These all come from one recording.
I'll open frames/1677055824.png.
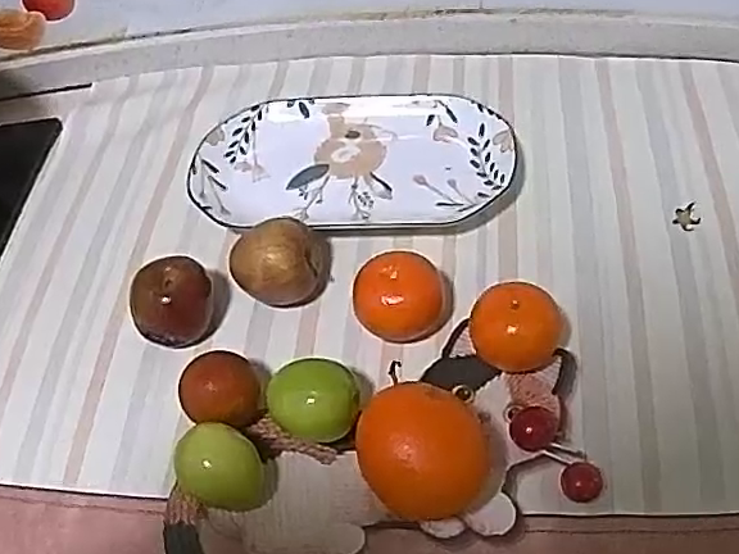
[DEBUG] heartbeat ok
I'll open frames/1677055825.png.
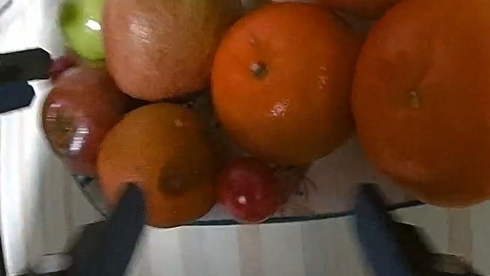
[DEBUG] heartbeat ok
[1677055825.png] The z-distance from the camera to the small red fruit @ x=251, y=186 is 13.5 cm.
